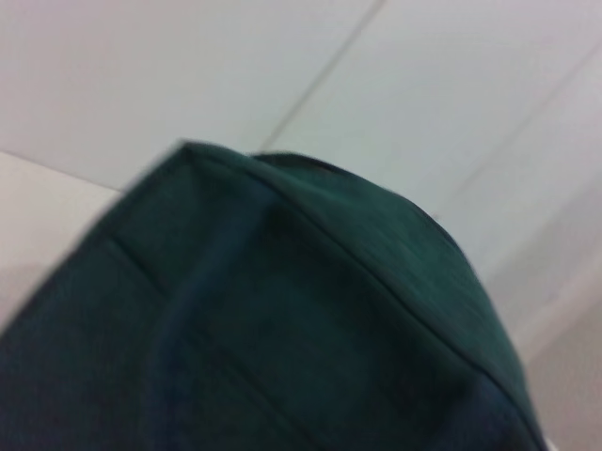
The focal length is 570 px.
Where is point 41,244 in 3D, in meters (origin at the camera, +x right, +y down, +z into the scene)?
(-0.177, 0.012, 0.404)

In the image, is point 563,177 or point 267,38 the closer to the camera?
point 267,38

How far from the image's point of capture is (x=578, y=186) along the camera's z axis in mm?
1028

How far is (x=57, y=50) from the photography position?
43.1 cm

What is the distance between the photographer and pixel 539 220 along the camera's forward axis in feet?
3.452

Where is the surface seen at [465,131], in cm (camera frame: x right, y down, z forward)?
(22.2, -12.7, 75.3)

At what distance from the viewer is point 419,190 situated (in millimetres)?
801

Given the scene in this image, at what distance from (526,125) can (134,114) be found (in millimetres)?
561

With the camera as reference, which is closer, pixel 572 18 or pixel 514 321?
pixel 572 18

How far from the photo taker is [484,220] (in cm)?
95.7

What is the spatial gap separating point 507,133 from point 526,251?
396 millimetres

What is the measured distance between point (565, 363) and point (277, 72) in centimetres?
133.7

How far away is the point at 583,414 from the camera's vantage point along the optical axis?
148.7 cm

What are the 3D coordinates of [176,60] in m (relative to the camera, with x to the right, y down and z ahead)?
(-0.099, -0.141, 0.483)

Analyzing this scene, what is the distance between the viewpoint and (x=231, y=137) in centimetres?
57.2

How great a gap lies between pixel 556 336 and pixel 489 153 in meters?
0.954

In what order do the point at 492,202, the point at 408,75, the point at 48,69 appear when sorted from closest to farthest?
1. the point at 48,69
2. the point at 408,75
3. the point at 492,202

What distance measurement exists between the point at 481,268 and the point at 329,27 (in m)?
0.677

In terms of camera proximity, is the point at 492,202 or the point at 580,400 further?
the point at 580,400

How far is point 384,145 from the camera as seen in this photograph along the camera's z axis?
697 mm

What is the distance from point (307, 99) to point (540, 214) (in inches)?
24.83

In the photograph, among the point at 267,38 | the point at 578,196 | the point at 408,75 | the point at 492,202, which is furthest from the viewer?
the point at 578,196

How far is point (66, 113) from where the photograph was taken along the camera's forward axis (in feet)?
1.531
